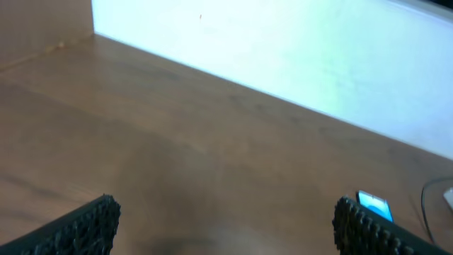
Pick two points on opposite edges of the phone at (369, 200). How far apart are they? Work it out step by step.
Actual size ≈ 8.4 cm
Edge pixels: (357, 193), (391, 212)
Size in the image = sqrt((391 - 357)^2 + (212 - 193)^2) = 39 px
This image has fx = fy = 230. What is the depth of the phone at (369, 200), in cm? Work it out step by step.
Depth = focal length * actual size / size in the image = 230 * 8.4 / 39 = 49.5 cm
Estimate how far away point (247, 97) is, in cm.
72.8
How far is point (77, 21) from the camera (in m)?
0.69
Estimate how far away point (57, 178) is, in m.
0.38
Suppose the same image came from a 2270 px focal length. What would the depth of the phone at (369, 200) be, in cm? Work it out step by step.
Depth = focal length * actual size / size in the image = 2270 * 8.4 / 39 = 488.9 cm
